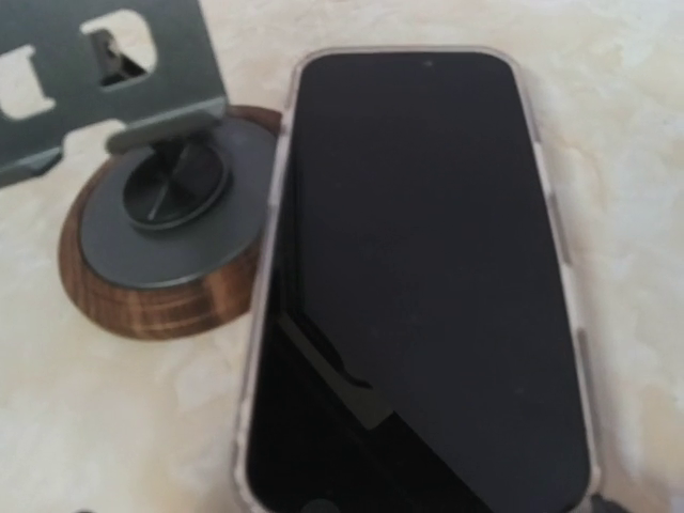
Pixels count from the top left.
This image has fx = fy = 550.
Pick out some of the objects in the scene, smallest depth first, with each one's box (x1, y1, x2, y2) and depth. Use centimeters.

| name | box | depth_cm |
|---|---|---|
| black smartphone | [234, 48, 597, 513] | 11.8 |
| gray metal phone stand | [0, 0, 278, 338] | 15.5 |

